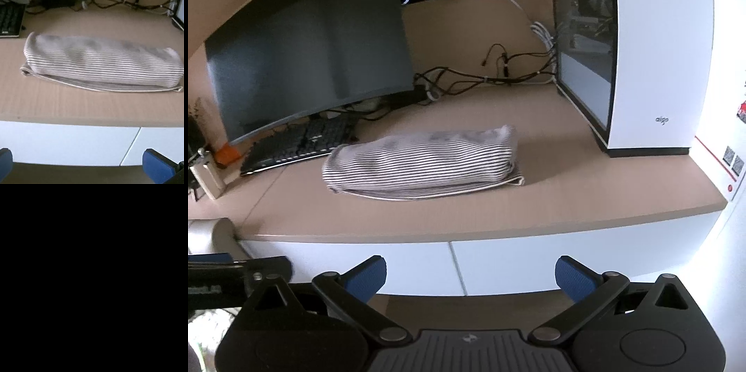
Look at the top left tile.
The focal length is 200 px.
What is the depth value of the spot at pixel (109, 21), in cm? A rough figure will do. 62 centimeters
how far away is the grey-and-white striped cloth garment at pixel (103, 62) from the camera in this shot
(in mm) 360 millimeters
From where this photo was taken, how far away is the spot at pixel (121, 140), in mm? 381 millimeters
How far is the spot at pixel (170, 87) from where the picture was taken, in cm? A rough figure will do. 40 centimeters
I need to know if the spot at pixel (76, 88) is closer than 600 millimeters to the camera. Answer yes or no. Yes
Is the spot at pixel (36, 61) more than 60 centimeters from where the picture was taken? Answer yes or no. No
